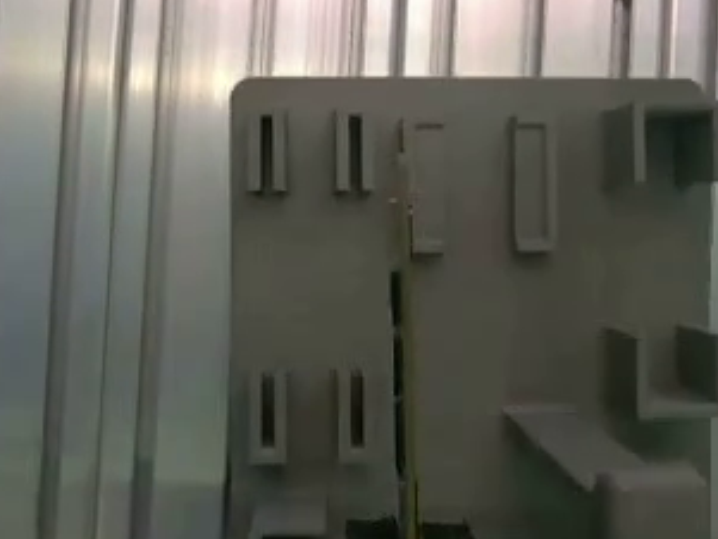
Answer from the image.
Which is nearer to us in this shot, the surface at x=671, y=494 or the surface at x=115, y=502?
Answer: Closer: the surface at x=671, y=494
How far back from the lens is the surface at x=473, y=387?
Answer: Somewhere near 0.411 metres.
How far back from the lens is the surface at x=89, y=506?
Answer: Approximately 0.411 metres.
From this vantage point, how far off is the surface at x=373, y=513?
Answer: Looks like 0.390 metres.
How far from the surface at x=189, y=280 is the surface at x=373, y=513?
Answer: About 0.124 metres.
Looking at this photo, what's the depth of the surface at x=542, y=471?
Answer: Estimated at 0.414 metres.
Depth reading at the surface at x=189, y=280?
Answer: The surface at x=189, y=280 sits about 0.408 metres away.
